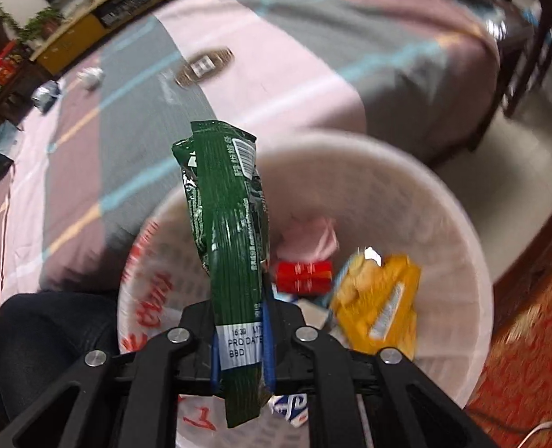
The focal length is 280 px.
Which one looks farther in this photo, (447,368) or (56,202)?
(56,202)

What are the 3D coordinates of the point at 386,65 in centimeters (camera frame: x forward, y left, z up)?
(23.7, -12.1, 16.2)

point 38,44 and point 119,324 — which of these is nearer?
point 119,324

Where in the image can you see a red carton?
[303, 276]

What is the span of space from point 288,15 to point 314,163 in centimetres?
25.2

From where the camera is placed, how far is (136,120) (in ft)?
0.970

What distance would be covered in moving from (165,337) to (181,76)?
339 mm

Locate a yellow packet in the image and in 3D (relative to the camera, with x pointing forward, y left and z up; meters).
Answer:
(377, 302), at (0.205, -0.083, -0.063)

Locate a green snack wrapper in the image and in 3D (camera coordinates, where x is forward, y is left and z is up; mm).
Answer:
(225,226), at (93, 17, -1)

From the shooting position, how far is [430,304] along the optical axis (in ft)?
0.643

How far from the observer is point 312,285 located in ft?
0.894

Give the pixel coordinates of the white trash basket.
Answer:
(449, 235)

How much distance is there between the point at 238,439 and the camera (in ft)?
0.580

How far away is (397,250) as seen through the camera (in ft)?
0.816

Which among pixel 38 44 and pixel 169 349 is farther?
pixel 38 44

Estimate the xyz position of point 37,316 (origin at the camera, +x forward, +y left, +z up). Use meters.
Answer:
(0.179, 0.225, -0.094)

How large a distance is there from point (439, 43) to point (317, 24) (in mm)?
160

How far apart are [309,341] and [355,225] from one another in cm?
22.9

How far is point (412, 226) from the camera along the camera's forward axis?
0.704 feet

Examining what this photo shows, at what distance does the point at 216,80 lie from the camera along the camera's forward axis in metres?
0.286

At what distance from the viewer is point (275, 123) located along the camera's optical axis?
0.791 feet
